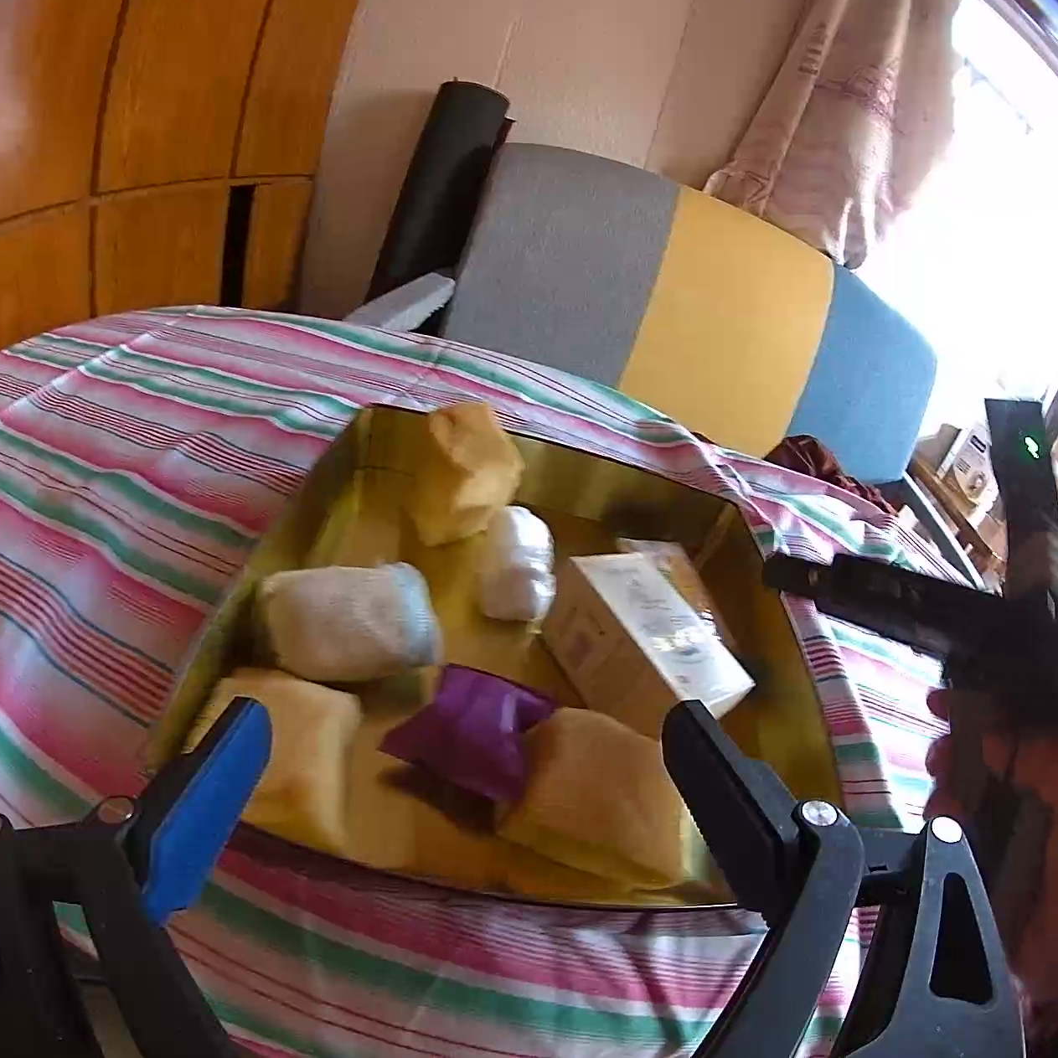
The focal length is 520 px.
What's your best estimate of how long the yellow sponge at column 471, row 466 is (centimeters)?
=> about 8.3 cm
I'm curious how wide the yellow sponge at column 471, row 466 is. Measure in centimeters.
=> about 5.8 cm
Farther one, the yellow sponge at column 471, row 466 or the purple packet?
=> the yellow sponge
